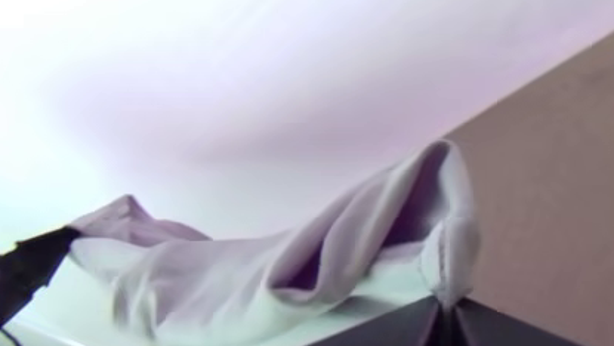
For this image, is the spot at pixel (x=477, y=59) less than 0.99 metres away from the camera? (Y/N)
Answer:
Y
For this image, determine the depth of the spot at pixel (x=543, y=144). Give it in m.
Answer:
Approximately 0.379 metres.
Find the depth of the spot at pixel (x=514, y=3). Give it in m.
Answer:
Roughly 0.396 metres from the viewpoint.
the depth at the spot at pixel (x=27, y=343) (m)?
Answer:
Around 1.228 metres.
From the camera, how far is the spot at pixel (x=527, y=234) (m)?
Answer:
About 0.353 metres from the camera.
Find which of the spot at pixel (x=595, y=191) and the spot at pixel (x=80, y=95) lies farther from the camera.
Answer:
Farther: the spot at pixel (x=80, y=95)
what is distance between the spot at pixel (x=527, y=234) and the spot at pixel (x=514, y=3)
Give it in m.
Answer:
They're about 0.201 metres apart.
